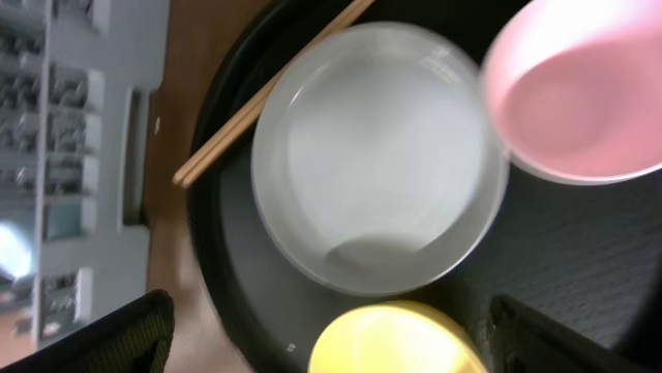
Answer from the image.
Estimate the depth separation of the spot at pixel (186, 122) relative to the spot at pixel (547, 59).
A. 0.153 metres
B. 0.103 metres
A
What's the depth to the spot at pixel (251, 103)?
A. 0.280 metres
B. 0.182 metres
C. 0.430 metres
A
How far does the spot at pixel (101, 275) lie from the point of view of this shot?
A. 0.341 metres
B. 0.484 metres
A
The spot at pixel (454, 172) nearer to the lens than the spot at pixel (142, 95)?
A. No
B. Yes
B
